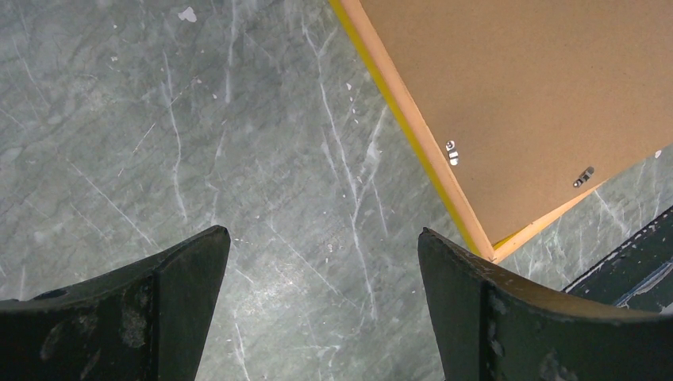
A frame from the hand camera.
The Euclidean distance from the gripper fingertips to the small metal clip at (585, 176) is 33 centimeters.
